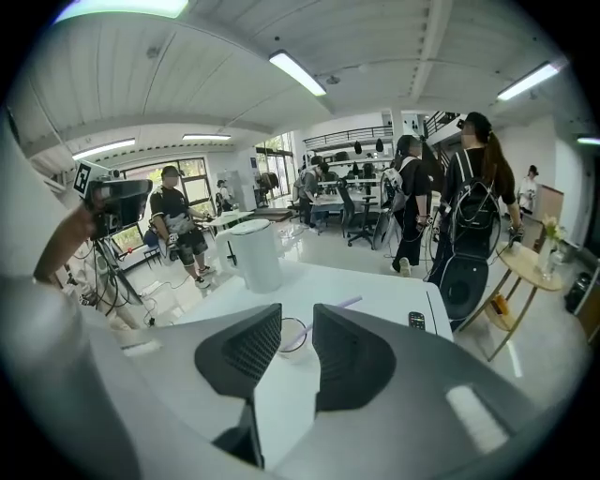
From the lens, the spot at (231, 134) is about 344 cm away.
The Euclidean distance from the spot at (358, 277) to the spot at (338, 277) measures 8 cm.
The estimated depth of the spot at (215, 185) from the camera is 451 cm.
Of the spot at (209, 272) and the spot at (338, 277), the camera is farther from the spot at (209, 272).
